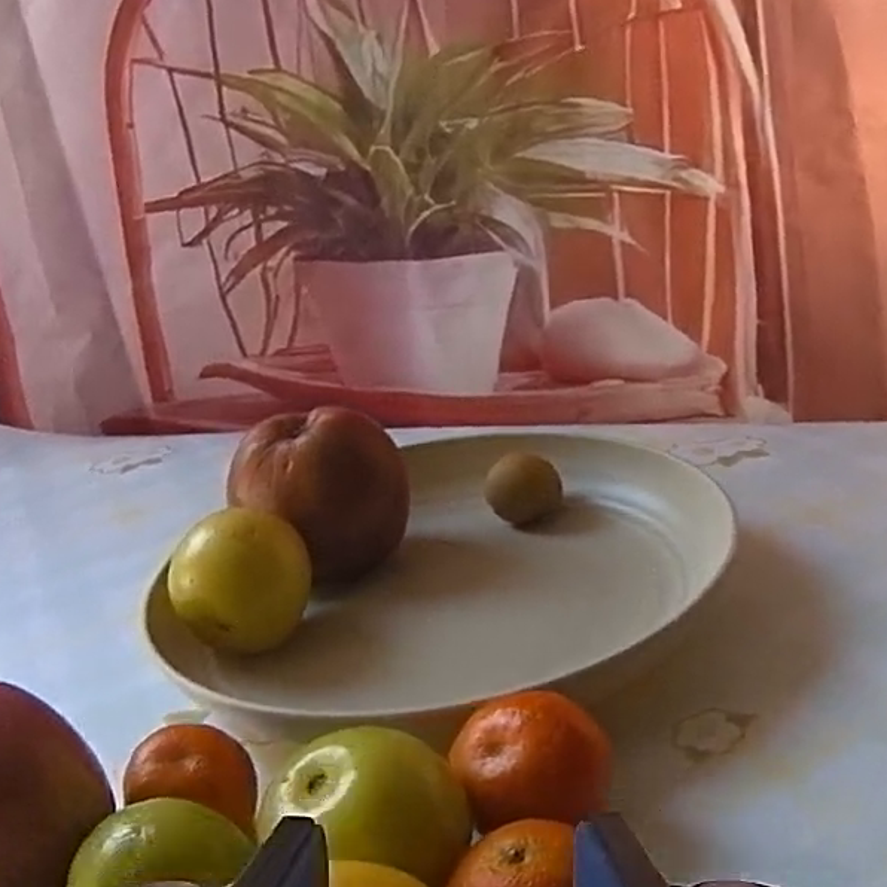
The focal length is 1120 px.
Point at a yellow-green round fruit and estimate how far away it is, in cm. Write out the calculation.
Position in the image: (241, 569)
Edges: (168, 566), (308, 594)
Apparent span = √((308 − 168)² + (594 − 566)²) = 143 px
Actual span ≈ 4.6 cm
Depth = focal length × actual span ÷ apparent span = 1120 × 4.6 ÷ 143 = 36.0 cm
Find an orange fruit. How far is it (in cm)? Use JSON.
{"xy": [514, 886], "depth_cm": 21.5}
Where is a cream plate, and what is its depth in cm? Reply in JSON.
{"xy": [481, 609], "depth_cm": 36.6}
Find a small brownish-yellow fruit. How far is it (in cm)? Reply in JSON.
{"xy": [521, 488], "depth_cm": 41.0}
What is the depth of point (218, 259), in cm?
67.1
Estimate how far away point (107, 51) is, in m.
0.62
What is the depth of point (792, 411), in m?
0.59
